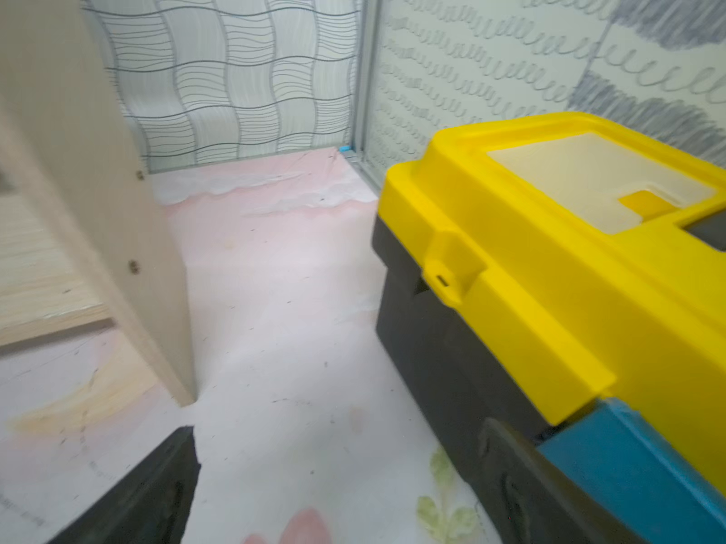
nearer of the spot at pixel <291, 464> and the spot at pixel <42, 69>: The spot at pixel <42, 69>.
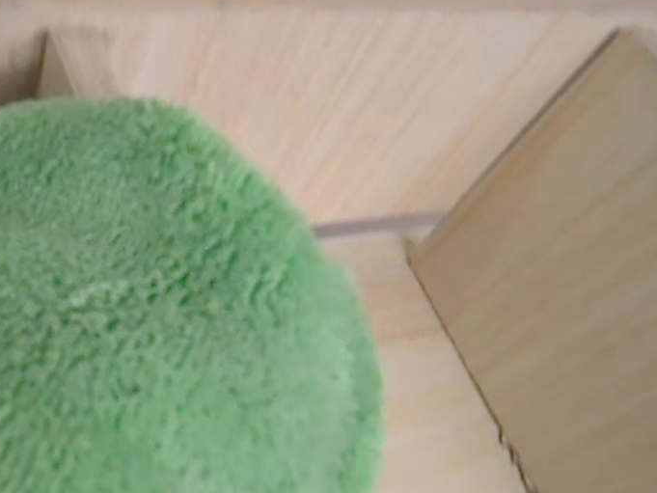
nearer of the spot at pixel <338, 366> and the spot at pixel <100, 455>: The spot at pixel <100, 455>.
